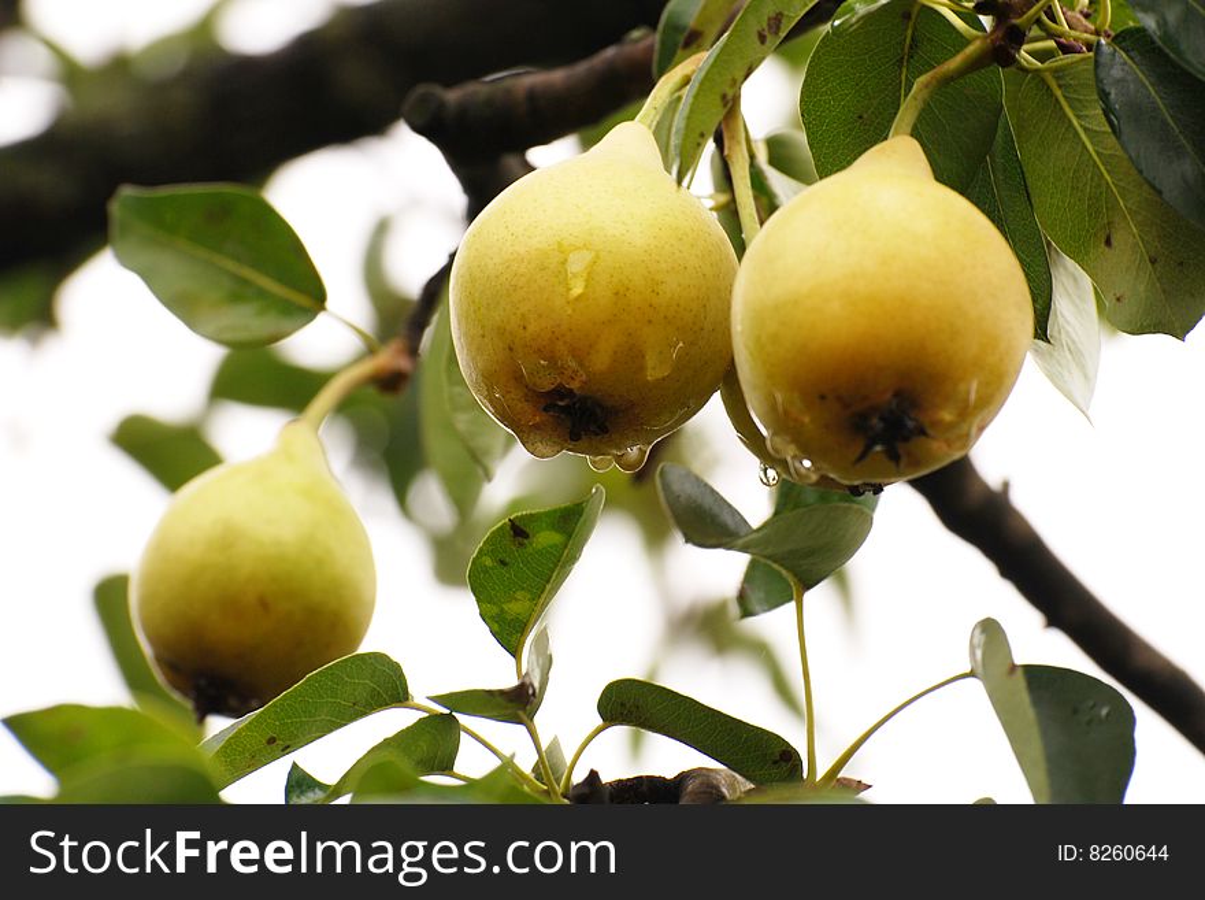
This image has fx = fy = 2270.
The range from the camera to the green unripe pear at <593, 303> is 47.8 centimetres.
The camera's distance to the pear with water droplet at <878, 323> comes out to 44.8 centimetres.
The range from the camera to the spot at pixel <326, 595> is 66.7 centimetres.
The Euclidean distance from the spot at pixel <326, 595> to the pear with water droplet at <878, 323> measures 26.6 centimetres.
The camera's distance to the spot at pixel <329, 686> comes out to 51.7 centimetres.
